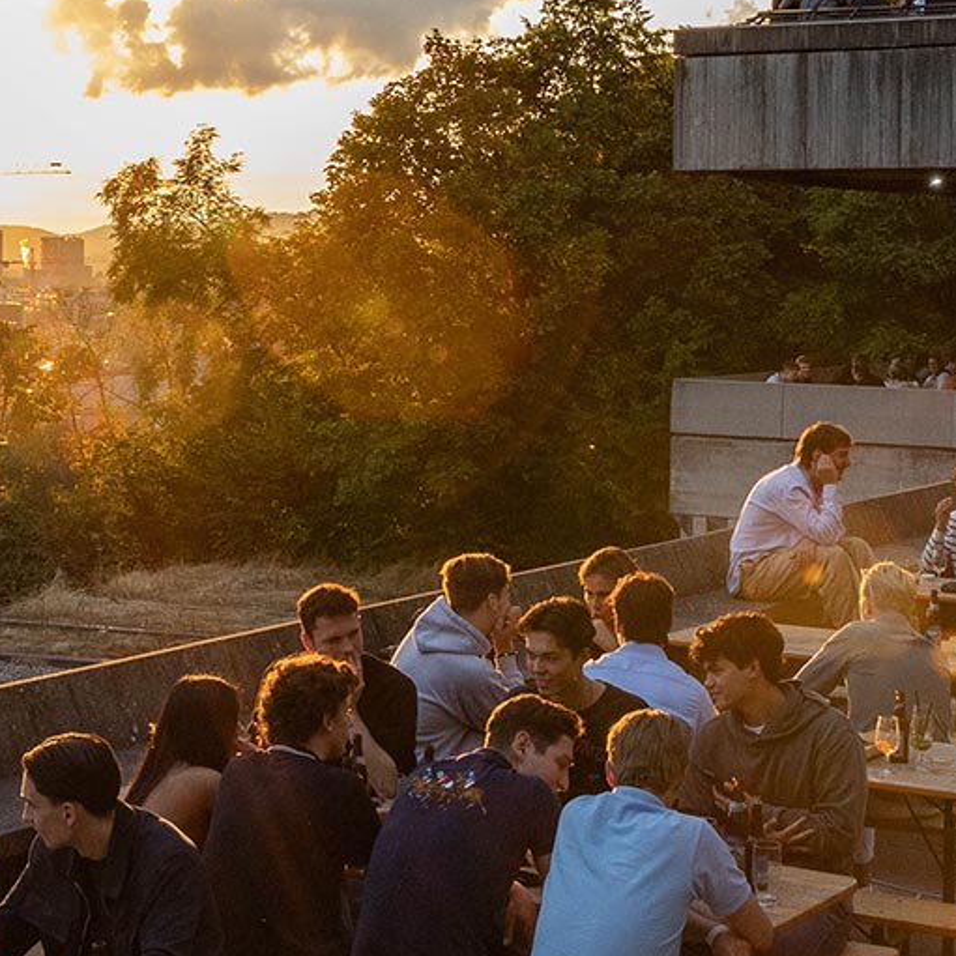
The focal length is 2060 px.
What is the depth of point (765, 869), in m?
6.82
